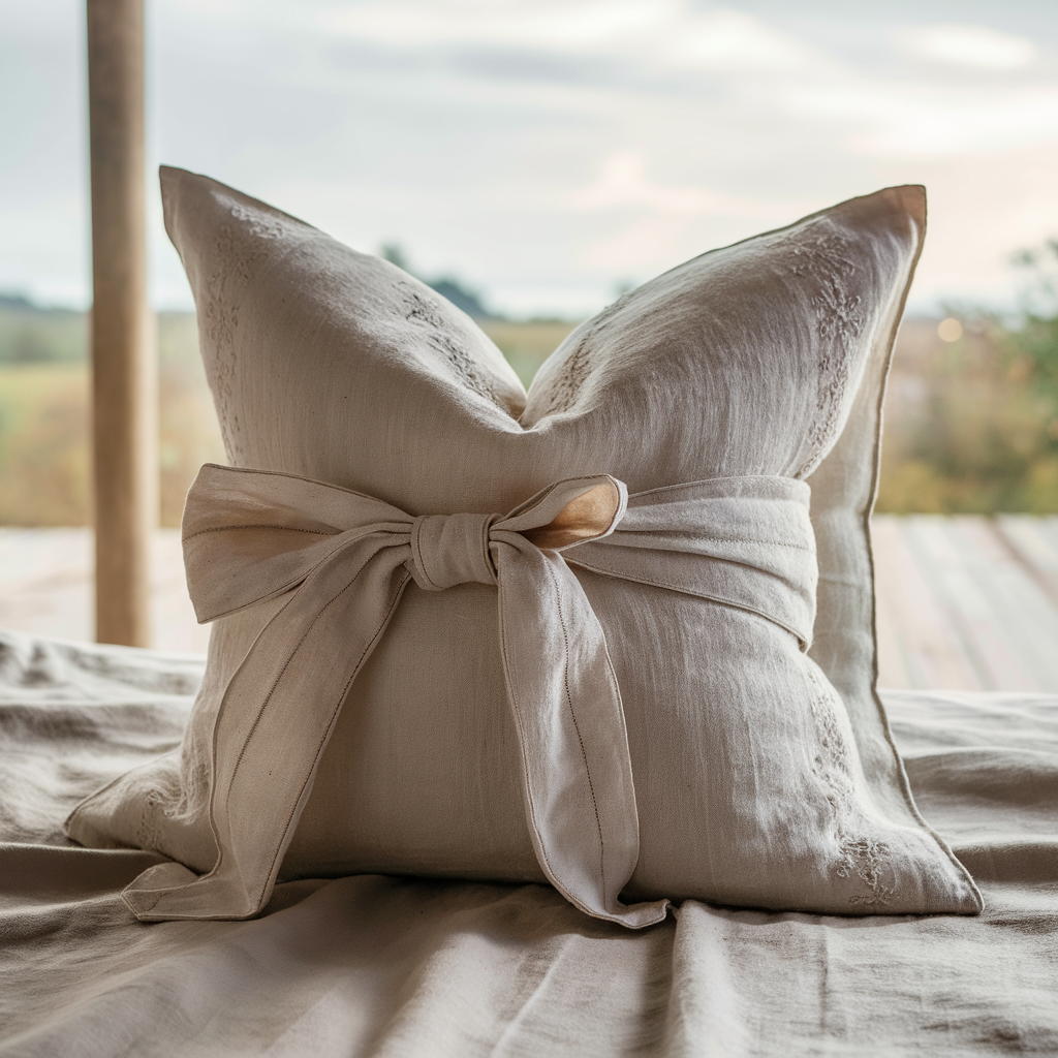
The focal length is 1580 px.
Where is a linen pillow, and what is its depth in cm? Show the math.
Position in the image: (582, 568)
Edges: (194, 593), (868, 581)
Size in pixels = sqrt((868 - 194)^2 + (593 - 581)^2) = 674 px
Physical size: about 36.1 cm
Distance from the camera = focal length * physical size / size in pixels = 1580 * 36.1 / 674 = 84.6 cm
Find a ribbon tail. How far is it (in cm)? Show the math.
Position in the image: (570, 734)
Edges: (526, 542), (612, 921)
Size in pixels = sqrt((612 - 526)^2 + (921 - 542)^2) = 389 px
Physical size: about 19.9 cm
Distance from the camera = focal length * physical size / size in pixels = 1580 * 19.9 / 389 = 80.8 cm
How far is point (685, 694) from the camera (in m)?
0.82
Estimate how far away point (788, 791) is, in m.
0.83
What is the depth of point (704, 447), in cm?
85.9
